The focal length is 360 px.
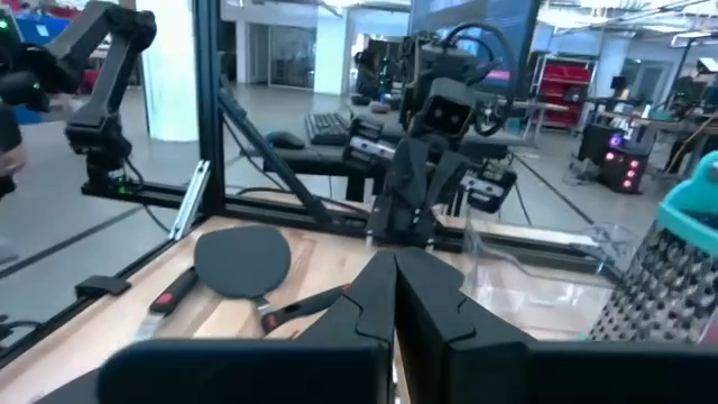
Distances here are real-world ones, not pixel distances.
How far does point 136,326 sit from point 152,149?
365.4 cm

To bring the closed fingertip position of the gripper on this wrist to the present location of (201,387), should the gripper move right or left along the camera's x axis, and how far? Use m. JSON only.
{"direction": "left", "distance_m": 0.026}

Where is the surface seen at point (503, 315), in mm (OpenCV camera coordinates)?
(194, 152, 494)

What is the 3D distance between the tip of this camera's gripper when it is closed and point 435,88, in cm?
30.2

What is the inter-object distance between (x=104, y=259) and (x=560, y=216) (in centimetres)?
349.8

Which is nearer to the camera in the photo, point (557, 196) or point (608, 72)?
point (557, 196)

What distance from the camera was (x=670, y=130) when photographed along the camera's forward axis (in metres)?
4.464

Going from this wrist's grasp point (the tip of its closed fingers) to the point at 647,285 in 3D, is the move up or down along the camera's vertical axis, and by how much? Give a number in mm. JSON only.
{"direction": "down", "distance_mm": 58}

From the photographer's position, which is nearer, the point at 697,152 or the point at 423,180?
the point at 423,180

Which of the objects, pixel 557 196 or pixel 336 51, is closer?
pixel 557 196

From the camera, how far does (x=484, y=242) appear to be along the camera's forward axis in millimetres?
687

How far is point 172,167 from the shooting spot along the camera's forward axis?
3089 millimetres

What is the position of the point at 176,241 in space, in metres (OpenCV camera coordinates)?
(-0.300, 0.062, 0.595)

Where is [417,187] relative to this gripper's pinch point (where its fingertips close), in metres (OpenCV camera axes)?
(0.043, -0.033, 0.232)

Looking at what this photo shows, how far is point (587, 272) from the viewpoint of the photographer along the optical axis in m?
0.633

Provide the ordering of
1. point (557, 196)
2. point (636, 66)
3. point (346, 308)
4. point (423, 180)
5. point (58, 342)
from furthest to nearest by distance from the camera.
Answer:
point (636, 66)
point (557, 196)
point (58, 342)
point (423, 180)
point (346, 308)

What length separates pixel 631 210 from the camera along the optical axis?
368.4cm

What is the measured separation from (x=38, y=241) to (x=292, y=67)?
3.429 meters

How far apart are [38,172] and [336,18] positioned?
3506 mm

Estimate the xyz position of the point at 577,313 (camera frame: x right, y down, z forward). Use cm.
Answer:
(30.7, 15.5, 51.3)

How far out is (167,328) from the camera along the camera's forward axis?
1.346 ft

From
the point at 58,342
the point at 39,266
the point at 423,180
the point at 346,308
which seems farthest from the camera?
the point at 39,266

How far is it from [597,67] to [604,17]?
25.23 inches

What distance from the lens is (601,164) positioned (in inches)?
178.65

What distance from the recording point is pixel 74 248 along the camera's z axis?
2097 mm

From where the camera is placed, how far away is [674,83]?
4.608 metres

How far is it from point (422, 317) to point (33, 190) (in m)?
3.742
